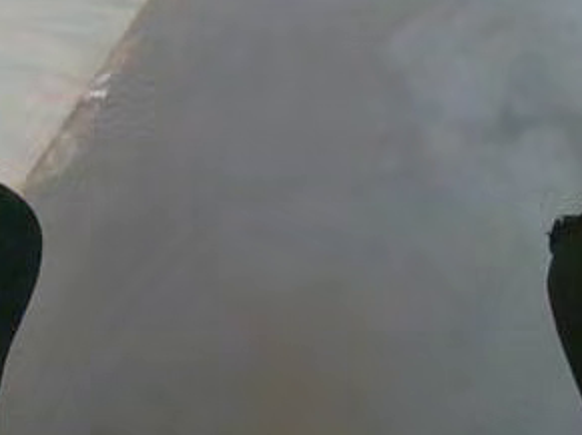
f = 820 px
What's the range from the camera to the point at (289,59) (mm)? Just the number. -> 214
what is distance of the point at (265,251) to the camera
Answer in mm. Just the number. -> 173
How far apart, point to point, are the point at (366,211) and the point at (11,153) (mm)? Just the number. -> 266
